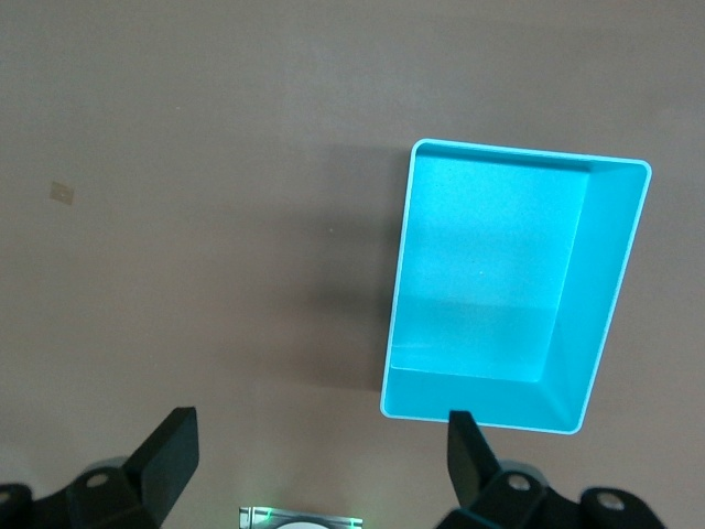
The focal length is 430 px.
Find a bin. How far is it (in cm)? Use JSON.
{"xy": [512, 285], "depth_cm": 56.0}
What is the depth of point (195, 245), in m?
0.561
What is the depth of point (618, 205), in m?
0.461
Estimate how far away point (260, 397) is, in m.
0.617
